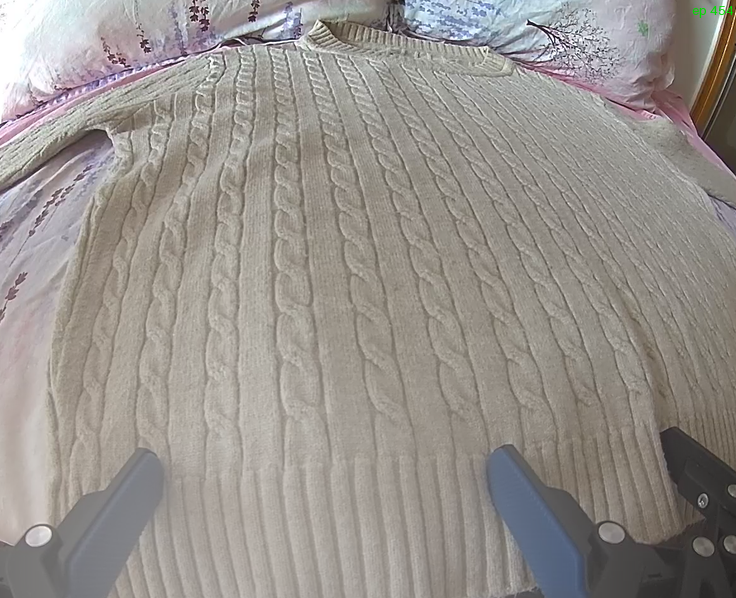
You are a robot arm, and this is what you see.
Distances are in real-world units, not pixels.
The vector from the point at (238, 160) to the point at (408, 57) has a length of 27.9 centimeters.
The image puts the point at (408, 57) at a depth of 35.7 centimeters.
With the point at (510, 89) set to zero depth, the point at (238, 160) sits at -14.1 centimeters.
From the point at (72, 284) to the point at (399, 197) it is 14.7 centimeters.
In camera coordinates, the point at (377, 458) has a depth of 10.2 centimeters.
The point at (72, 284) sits 12.3 centimeters from the camera.
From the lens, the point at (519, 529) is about 8.0 centimeters away.
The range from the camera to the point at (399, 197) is 17.6 centimeters.
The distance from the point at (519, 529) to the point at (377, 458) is 4.4 centimeters.
